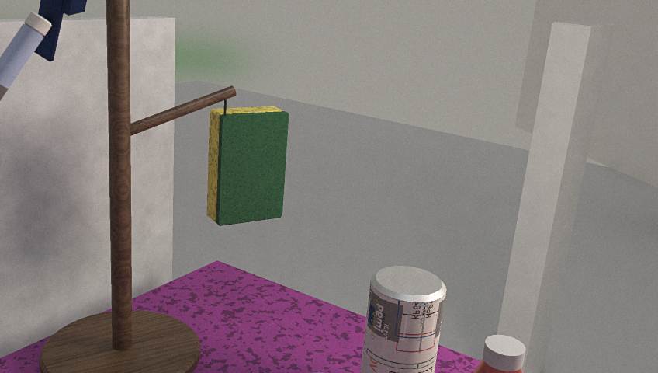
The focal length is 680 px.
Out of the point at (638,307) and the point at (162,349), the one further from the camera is the point at (638,307).
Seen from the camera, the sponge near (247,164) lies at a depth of 669 millimetres.
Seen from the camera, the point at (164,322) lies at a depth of 702 millimetres.
